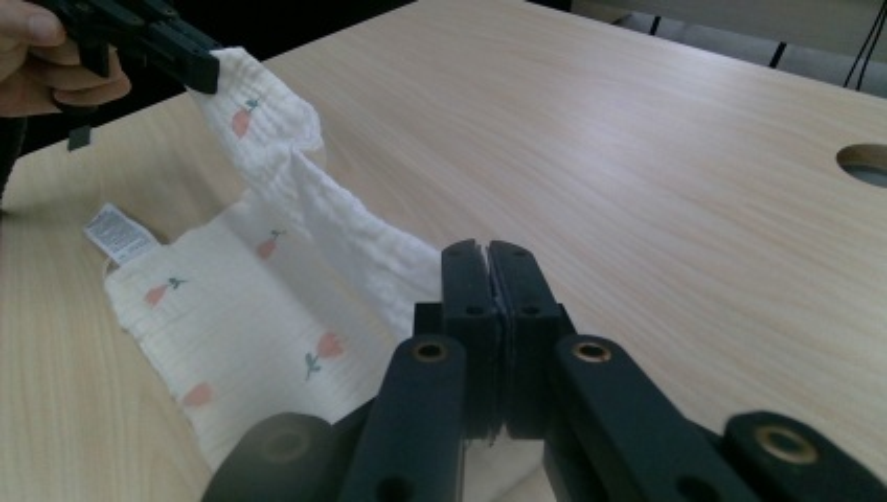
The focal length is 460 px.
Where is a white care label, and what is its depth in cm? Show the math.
Pixel: (124, 239)
Endpoints: (106, 251), (135, 222)
Size in the image = sqrt((135 - 106)^2 + (251 - 222)^2) = 41 px
Physical size ≈ 3.0 cm
Distance from the camera = focal length * physical size / size in the image = 460 * 3.0 / 41 = 33.7 cm
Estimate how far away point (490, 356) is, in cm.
8.1
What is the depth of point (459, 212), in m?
0.316
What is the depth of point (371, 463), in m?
0.051
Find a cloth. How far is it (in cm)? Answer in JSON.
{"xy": [262, 308], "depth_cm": 28.0}
